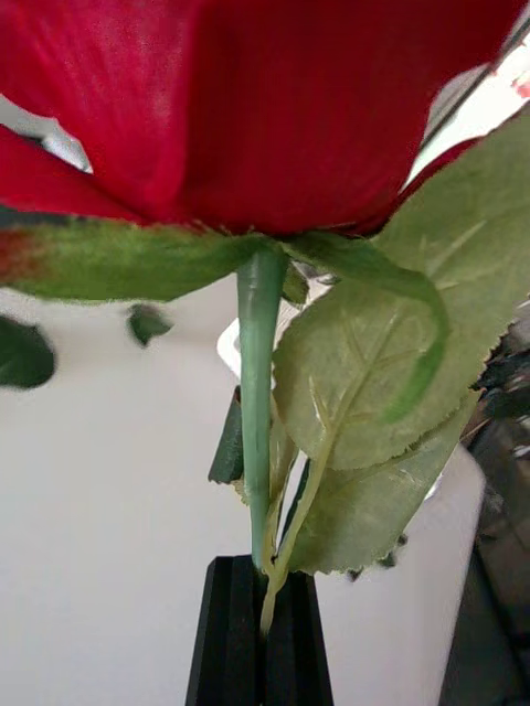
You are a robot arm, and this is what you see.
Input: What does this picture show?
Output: It shows a close view of a red rose with a green stem and leaves, gripped by black jaws above a light-coloured table.
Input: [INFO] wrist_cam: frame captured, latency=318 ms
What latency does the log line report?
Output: 318 ms
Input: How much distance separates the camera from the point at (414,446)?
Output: 8.9 centimeters
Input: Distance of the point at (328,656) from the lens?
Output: 47.7 centimeters
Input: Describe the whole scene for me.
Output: A black gripper holds a red rose, which looks artificial, by its green stem, with the bloom filling the top of the view and serrated leaves to the right. Behind it is a pale tabletop with some dark green pieces lying on it. Dark clutter is visible past the table's edge on the right.
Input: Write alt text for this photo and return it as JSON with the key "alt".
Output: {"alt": "Close-up of a red rose with green leaves held by a black gripper over a pale table"}
